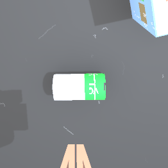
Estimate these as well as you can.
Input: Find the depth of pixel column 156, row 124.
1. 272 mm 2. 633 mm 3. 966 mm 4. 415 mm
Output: 1.
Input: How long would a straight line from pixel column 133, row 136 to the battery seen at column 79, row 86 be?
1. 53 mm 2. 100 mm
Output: 2.
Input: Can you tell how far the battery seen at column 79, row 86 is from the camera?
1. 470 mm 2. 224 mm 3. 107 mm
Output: 2.
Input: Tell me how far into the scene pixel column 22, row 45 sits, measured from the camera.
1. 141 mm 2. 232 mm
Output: 2.
